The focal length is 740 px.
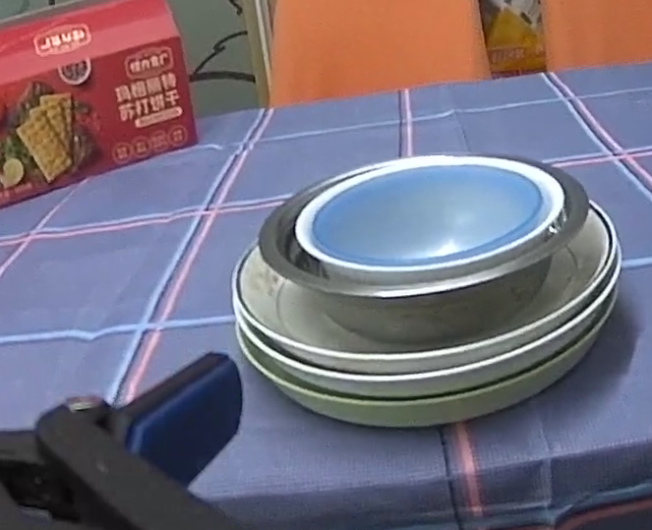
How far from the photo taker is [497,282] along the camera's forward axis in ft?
0.851

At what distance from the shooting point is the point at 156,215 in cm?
54.1

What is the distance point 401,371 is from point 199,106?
1600 mm

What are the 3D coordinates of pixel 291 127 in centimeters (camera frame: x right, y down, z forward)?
(-3.5, -13.2, 70.4)

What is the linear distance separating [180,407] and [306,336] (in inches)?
6.47

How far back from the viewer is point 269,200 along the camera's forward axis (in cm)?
53.2

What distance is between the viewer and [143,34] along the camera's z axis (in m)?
0.655

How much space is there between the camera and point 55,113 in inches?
24.76

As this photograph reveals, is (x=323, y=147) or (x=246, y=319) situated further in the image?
(x=323, y=147)

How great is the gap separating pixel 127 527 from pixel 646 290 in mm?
307

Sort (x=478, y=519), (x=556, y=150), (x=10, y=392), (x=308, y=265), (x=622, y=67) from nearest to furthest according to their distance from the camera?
(x=478, y=519), (x=308, y=265), (x=10, y=392), (x=556, y=150), (x=622, y=67)

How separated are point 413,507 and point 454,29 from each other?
0.970m

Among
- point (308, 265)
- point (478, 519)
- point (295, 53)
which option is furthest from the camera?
point (295, 53)

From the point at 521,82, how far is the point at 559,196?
18.33 inches

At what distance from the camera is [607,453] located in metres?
0.246

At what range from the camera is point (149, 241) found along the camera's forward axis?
0.497 m

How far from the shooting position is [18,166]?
2.053 ft

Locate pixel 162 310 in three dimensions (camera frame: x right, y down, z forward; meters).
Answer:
(-0.092, 0.026, 0.403)

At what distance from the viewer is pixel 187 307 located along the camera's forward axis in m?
0.403

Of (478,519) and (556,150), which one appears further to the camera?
(556,150)

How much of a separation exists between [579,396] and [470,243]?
84 mm

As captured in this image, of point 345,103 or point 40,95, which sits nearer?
point 40,95

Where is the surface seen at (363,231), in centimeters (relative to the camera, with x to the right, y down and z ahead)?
(1.7, -1.5, 33.6)
